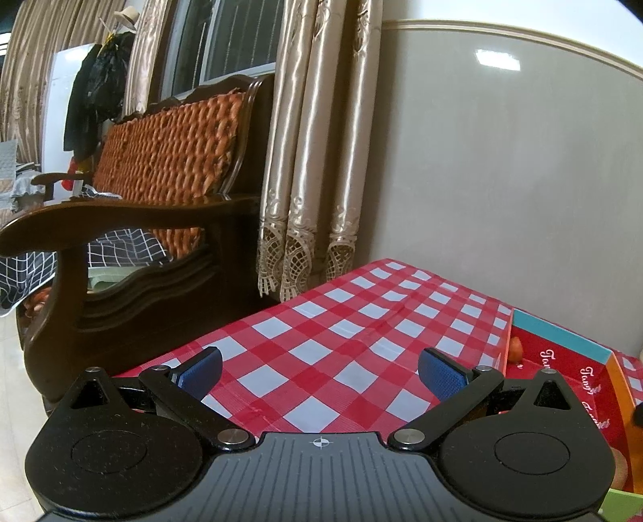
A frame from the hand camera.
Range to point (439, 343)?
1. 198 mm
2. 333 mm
2
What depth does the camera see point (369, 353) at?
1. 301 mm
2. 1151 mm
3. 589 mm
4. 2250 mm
1
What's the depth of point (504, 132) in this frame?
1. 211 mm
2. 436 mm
2
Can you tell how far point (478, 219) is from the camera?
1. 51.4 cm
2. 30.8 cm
1
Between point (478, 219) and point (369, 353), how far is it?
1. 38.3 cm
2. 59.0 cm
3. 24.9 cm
1
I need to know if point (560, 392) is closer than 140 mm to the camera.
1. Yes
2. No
1
